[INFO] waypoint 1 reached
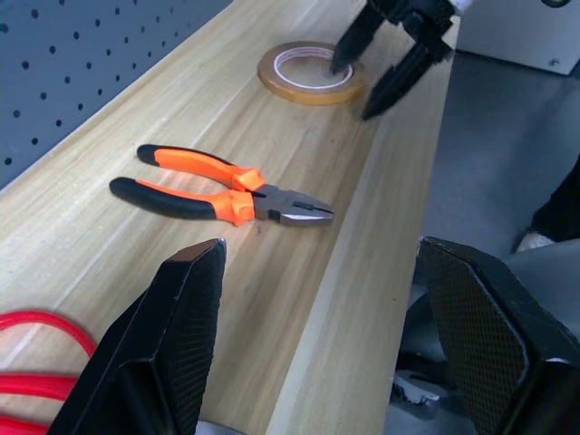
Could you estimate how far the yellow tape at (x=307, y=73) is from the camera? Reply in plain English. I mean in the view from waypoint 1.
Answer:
The depth of the yellow tape at (x=307, y=73) is 37 cm.
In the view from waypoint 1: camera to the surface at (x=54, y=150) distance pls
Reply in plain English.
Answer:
The distance between the lens and the surface at (x=54, y=150) is 29 cm.
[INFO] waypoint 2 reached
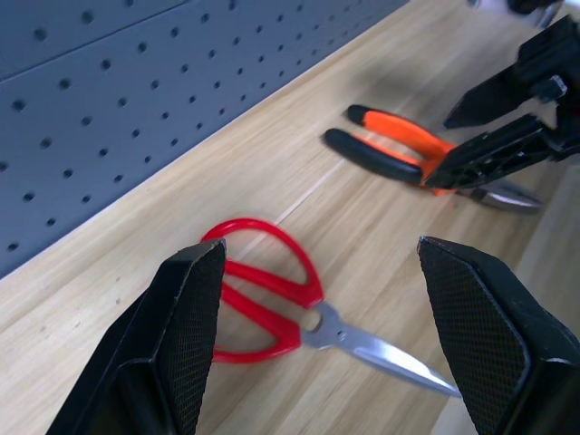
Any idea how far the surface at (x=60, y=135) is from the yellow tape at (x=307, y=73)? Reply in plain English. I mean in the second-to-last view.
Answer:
A straight line from the surface at (x=60, y=135) to the yellow tape at (x=307, y=73) would be 24 cm long.
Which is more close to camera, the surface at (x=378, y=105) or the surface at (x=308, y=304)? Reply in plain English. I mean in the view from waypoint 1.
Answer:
Of the surface at (x=308, y=304) and the surface at (x=378, y=105), the one nearer the lens is the surface at (x=308, y=304).
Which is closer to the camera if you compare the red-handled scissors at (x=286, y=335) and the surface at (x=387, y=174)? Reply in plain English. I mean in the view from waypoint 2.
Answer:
When the red-handled scissors at (x=286, y=335) and the surface at (x=387, y=174) are compared by distance to the camera, the closer is the red-handled scissors at (x=286, y=335).
